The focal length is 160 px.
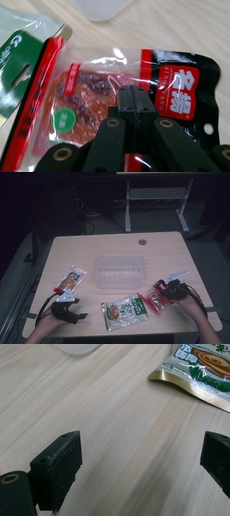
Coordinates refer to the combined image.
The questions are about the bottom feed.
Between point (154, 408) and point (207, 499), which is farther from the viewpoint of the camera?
point (154, 408)

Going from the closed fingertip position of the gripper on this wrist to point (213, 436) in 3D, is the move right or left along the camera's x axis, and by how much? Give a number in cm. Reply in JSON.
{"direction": "right", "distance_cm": 3.5}

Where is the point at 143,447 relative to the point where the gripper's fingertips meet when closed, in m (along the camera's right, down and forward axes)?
(0.005, 0.007, 0.019)

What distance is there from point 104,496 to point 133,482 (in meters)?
0.03

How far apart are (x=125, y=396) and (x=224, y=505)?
0.406 feet

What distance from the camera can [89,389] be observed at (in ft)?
0.51

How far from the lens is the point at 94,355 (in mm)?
174

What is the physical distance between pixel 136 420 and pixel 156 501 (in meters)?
0.07

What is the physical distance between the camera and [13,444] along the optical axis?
13.1cm

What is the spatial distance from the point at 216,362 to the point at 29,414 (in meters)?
0.19

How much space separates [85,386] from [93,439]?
0.184 ft

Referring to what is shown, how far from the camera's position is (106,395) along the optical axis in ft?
0.50

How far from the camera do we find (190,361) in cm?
14.8

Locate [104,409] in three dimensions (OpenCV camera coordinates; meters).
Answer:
(-0.010, -0.019, 0.146)

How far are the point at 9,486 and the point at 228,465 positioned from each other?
0.09 meters

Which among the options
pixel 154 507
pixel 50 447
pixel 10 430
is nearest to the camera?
pixel 50 447

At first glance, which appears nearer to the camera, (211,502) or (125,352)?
(211,502)

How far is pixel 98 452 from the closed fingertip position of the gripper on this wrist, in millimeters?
38

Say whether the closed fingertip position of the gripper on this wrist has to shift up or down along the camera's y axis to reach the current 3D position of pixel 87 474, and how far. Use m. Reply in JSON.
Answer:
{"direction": "down", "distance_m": 0.026}

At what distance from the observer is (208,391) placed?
147 millimetres

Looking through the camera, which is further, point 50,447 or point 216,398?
point 216,398

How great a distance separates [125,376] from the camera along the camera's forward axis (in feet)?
0.54

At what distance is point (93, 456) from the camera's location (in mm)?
128

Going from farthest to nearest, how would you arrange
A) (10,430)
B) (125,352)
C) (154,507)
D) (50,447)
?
(125,352) > (10,430) > (154,507) > (50,447)

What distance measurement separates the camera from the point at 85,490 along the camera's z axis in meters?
0.12

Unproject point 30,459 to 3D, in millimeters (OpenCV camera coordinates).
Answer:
(-65, 23, 126)

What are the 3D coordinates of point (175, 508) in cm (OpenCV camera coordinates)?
(4.5, 5.9, 11.2)
